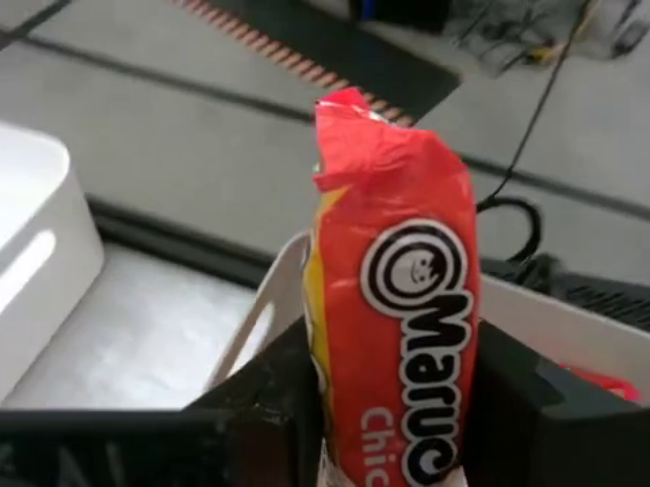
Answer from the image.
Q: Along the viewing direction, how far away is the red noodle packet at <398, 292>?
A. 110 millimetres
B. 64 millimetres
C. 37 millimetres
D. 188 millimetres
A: B.
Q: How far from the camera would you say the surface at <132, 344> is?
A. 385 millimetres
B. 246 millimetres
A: B.
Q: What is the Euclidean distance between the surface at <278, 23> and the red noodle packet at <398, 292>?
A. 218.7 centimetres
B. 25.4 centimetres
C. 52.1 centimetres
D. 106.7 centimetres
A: A.
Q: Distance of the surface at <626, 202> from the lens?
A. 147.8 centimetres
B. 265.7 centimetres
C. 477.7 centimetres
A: A.
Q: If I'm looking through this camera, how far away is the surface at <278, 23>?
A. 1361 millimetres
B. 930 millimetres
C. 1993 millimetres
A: C.
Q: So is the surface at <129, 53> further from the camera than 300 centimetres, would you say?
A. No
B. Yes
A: A.
